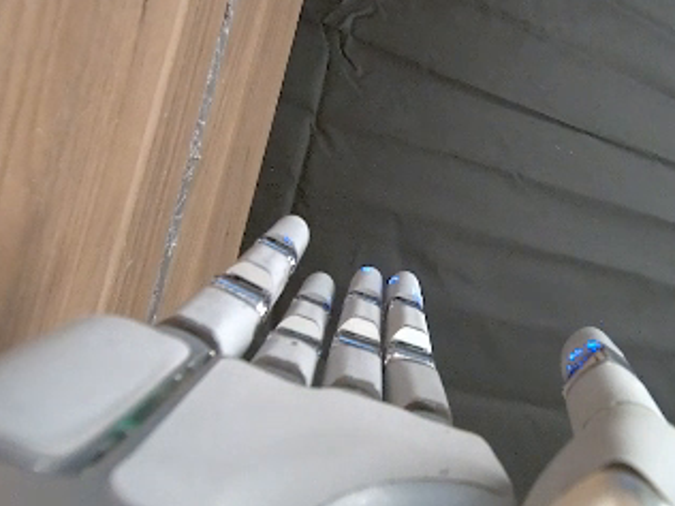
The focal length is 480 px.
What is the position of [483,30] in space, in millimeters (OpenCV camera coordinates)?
(205, -282, 643)

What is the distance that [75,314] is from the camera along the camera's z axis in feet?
0.89

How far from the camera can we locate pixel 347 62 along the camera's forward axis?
641 mm

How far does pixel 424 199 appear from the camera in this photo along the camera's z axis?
0.63 meters

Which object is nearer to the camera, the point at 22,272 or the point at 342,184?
the point at 22,272

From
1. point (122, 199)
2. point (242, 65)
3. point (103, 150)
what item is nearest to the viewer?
point (103, 150)

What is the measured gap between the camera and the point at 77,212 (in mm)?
248

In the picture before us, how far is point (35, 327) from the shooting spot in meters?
0.24

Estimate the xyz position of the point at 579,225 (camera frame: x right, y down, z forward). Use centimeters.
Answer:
(34.7, -3.7, 63.1)

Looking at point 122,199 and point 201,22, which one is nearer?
point 122,199

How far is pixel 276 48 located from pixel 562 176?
40.2 centimetres

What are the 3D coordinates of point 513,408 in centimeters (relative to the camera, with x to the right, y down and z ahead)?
(24.5, 20.0, 61.8)

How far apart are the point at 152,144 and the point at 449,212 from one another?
41.2 centimetres

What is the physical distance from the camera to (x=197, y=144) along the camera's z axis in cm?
38.6

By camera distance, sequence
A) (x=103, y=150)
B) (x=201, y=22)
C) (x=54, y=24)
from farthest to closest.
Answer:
(x=201, y=22) → (x=103, y=150) → (x=54, y=24)

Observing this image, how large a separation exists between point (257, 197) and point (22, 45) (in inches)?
17.41

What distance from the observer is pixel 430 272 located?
62.5cm

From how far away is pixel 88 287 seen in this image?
0.28 meters

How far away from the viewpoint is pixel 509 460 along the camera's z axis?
2.017 feet

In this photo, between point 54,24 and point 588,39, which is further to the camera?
point 588,39

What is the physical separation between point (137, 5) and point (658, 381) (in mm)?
731

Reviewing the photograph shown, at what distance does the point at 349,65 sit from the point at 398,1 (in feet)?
0.35
